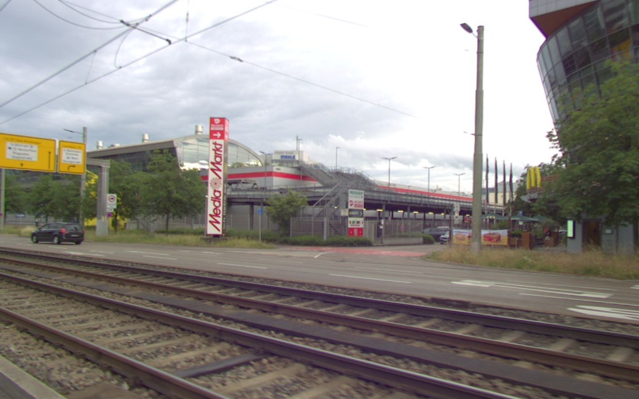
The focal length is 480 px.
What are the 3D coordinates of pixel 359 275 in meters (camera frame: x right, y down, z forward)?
(1.28, 2.32, 15.07)

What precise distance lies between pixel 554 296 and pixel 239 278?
7442mm

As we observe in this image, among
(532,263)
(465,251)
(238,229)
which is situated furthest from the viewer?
(238,229)

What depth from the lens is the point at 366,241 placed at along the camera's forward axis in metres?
41.3

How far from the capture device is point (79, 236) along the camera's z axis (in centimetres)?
3595

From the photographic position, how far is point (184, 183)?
43515 millimetres

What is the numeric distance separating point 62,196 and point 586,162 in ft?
181

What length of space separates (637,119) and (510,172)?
3209cm

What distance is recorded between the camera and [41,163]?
138 feet

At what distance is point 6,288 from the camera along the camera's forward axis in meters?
11.4

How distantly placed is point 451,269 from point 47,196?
58313 mm

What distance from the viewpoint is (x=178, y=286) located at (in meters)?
12.0

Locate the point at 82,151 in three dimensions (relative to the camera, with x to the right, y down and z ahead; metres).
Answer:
(-21.06, -4.19, 44.60)

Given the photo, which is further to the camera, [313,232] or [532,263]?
[313,232]

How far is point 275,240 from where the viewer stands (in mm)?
42324

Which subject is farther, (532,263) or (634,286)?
(532,263)

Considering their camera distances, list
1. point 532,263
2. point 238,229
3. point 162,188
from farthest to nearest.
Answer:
1. point 238,229
2. point 162,188
3. point 532,263

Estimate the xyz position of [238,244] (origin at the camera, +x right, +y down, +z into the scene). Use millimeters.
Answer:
(-6159, 3411, 37484)

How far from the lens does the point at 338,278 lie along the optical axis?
1397 centimetres

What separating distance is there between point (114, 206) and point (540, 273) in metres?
38.3

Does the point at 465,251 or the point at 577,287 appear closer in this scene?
the point at 577,287

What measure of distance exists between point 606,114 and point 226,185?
91.4 feet

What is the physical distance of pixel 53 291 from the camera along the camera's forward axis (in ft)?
34.2
